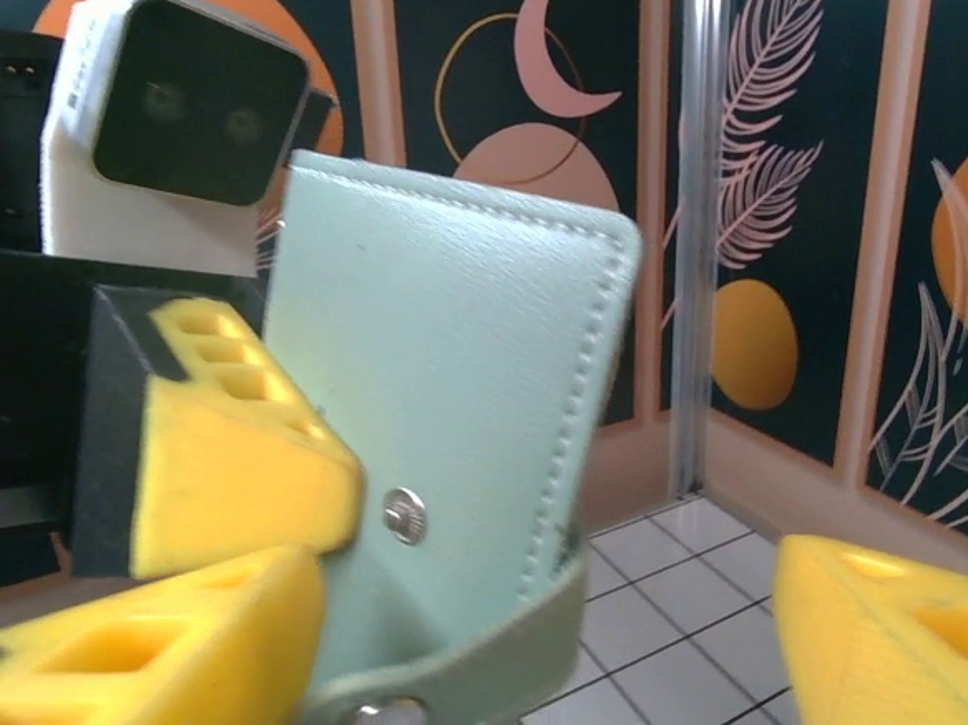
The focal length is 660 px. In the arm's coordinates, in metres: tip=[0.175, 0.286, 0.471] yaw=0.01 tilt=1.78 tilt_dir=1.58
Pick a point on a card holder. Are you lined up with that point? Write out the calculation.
Card holder: at (457, 377)
Going straight down, the gripper lands at: (545, 575)
Gap right in the picture ≈ -0.012 m
Gap up in the picture ≈ 0.012 m
Picture right, in the arm's axes = (cos(yaw), sin(yaw)) = (cos(0.01), sin(0.01)) = (1.000, 0.010)
Picture up, in the arm's axes = (-sin(yaw), cos(yaw)) = (-0.010, 1.000)
Move = gap right × picture right + gap up × picture up = -0.012 × (1.000, 0.010) + 0.012 × (-0.010, 1.000) = (-0.012, 0.012) m
Goal = tip + move = (0.175, 0.286) + (-0.012, 0.012) = (0.163, 0.298) m
Distance to move = √((-0.012)² + 0.012²) = 0.017 m
Lined up (within 0.02 m)? 0.017 < 0.02, so yes
